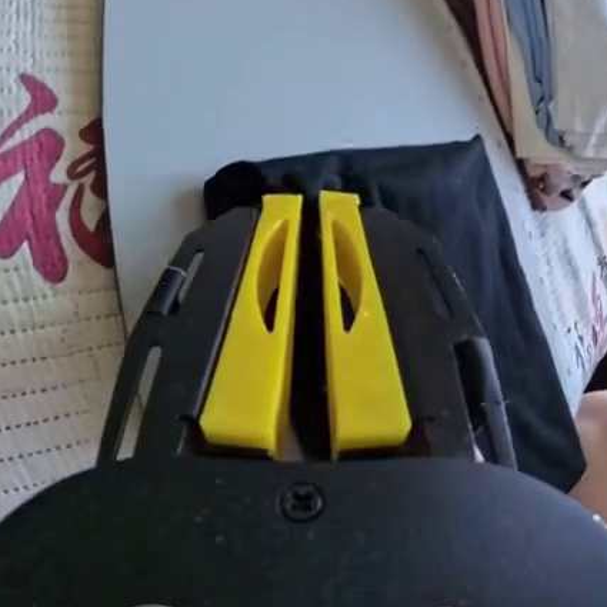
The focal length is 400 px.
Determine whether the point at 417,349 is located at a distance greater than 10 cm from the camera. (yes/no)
no
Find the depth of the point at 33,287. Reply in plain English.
The point at 33,287 lies at roughly 17.0 cm from the camera.
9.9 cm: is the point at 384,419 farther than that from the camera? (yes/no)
no
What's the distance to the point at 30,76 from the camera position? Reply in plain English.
Along the camera's viewing axis, the point at 30,76 is 16.9 cm out.
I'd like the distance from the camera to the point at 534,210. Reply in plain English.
The range from the camera to the point at 534,210 is 52.8 cm.
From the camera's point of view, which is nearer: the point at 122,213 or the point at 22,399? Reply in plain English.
Between the point at 122,213 and the point at 22,399, the lens is nearest to the point at 22,399.
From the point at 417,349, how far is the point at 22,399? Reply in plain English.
The straight-line distance between the point at 417,349 and the point at 22,399 is 17.6 cm.
